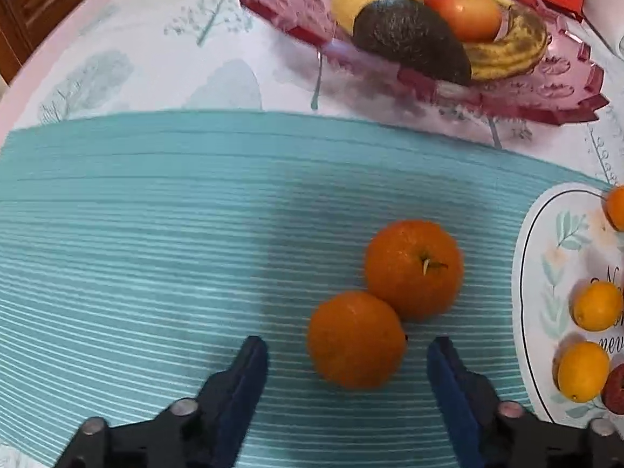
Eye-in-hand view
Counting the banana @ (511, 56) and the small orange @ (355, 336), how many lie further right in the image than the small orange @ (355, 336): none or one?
one
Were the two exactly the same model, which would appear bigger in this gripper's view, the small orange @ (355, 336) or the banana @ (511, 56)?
the small orange
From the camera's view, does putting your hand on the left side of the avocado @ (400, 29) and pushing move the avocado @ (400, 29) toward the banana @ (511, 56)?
yes
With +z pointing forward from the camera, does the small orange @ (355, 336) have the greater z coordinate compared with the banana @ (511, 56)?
no
